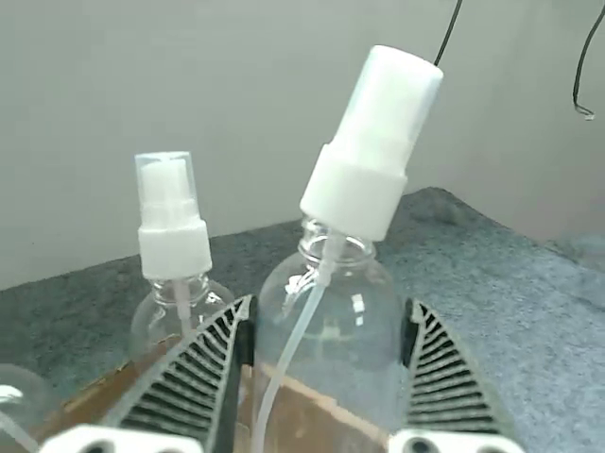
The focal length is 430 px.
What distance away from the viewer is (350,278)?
0.102 metres

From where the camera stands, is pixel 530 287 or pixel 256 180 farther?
pixel 256 180

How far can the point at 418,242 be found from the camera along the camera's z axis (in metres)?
0.378

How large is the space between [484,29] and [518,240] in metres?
0.190

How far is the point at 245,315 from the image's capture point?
4.36 inches

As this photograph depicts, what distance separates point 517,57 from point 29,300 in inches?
18.58

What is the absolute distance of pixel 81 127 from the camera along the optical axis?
28.2 centimetres

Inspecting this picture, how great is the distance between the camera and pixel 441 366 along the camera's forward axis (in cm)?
9.5

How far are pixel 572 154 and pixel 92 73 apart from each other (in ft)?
1.693

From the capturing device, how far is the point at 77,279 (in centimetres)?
33.9

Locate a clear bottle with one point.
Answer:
(326, 327)

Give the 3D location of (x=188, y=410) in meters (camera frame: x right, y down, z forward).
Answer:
(-0.023, 0.035, 0.081)

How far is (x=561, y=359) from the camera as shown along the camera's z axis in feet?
0.843

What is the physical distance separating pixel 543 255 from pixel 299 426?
31.3 cm

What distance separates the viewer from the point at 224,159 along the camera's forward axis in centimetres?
33.7

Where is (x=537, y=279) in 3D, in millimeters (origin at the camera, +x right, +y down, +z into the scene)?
(171, 40, 327)

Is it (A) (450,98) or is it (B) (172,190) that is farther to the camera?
(A) (450,98)

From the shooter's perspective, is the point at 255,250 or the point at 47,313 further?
the point at 255,250
